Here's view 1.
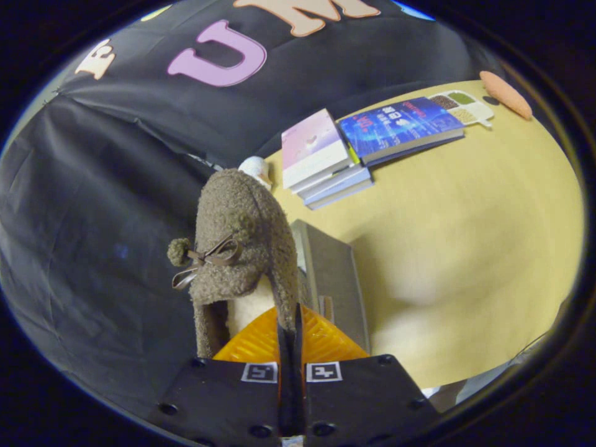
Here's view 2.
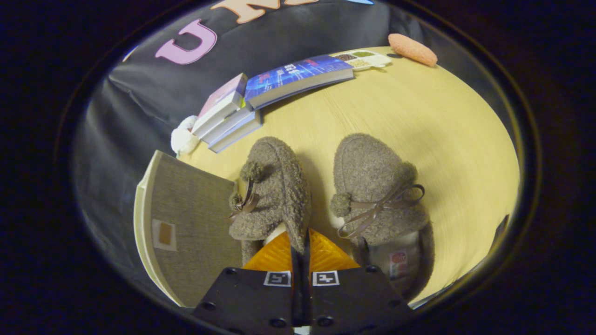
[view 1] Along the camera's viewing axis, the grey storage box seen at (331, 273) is 0.255 m out.
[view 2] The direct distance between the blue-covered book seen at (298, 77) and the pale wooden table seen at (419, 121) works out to 0.270 m.
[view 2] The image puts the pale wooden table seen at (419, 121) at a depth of 0.186 m.
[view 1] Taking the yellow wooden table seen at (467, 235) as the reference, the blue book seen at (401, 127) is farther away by 0.095 m.
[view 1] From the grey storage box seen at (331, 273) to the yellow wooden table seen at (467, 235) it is 0.247 m.
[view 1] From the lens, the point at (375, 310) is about 0.305 m away.
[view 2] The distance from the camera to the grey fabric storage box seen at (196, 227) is 0.156 m.
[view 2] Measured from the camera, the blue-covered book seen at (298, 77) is 0.279 m away.
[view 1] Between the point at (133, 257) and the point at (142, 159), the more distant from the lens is the point at (142, 159).
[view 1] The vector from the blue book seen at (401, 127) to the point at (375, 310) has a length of 0.421 m.
